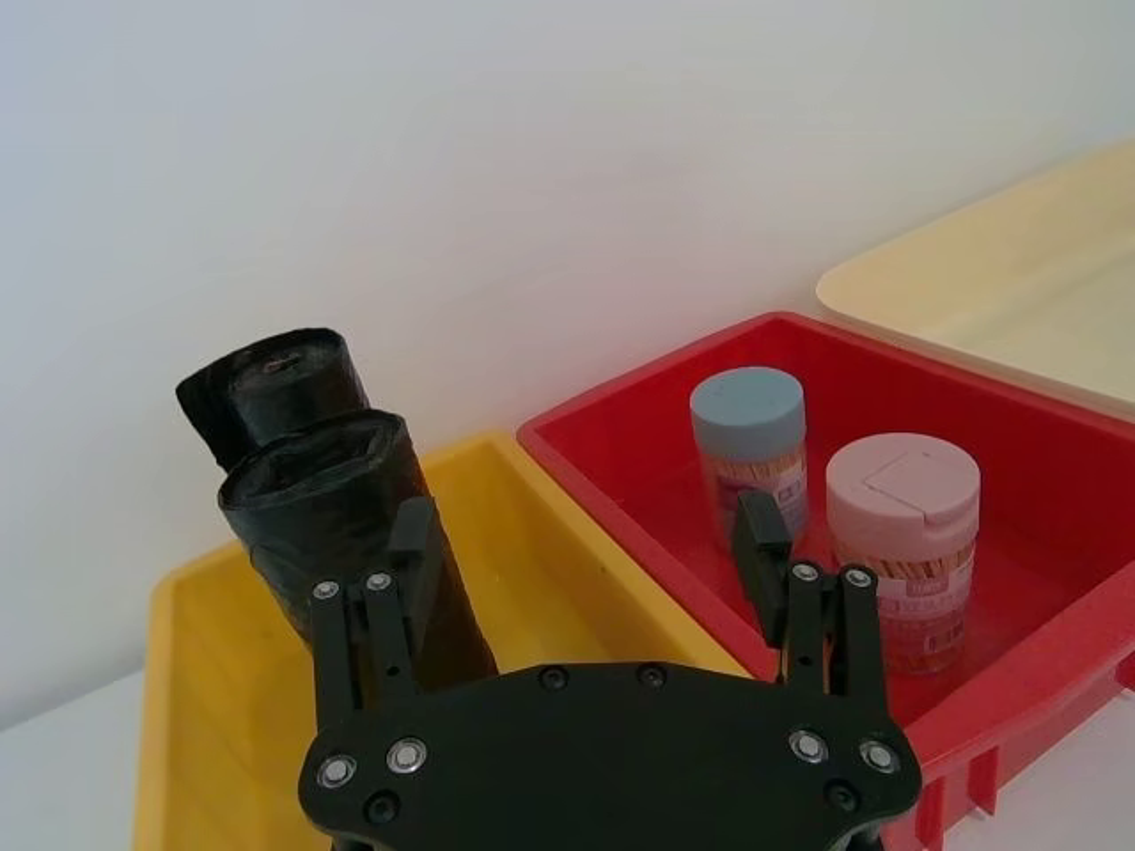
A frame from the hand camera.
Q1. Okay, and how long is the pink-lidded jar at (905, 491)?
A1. Best guess, 9.1 cm.

